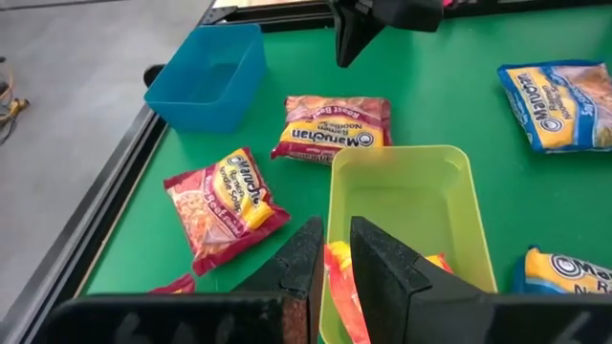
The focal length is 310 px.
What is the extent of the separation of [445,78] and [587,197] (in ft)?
0.738

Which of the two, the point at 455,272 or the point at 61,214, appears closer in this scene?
the point at 455,272

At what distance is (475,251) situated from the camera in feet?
0.825

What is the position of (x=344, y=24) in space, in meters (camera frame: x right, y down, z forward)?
(0.041, -0.170, 0.347)

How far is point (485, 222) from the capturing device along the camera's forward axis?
1.035ft

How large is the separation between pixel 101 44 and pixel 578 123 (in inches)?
122.87

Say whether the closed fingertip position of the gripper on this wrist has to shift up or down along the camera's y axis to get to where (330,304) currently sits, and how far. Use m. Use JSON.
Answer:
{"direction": "down", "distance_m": 0.076}

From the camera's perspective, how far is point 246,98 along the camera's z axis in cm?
46.2

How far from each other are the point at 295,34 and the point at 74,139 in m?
1.925

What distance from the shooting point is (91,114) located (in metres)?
2.001

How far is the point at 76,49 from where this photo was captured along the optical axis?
253.5 cm

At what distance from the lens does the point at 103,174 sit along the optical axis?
1654 mm

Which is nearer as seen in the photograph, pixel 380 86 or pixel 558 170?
pixel 558 170

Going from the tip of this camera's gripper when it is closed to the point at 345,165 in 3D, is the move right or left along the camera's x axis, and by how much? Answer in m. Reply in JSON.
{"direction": "right", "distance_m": 0.029}

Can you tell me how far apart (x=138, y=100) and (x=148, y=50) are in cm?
59.4

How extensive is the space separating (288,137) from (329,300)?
0.645 feet

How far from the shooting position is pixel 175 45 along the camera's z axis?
2.319m

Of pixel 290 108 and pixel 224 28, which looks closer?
pixel 290 108

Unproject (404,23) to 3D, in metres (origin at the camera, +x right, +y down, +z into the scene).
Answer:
(0.084, -0.134, 0.271)

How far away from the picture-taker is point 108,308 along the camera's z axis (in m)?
0.035

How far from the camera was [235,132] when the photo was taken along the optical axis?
45.1 centimetres

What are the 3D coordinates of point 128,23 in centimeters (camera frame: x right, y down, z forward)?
(-155.3, -130.8, 264.4)

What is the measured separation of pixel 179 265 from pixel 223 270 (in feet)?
0.179

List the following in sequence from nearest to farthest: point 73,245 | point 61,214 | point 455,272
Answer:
point 455,272
point 73,245
point 61,214

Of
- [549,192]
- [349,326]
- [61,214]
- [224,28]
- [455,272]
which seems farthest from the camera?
[61,214]

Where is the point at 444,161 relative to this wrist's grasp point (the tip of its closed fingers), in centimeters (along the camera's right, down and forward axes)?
(12.4, -3.2, 19.7)

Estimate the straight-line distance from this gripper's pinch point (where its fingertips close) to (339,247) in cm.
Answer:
14.0
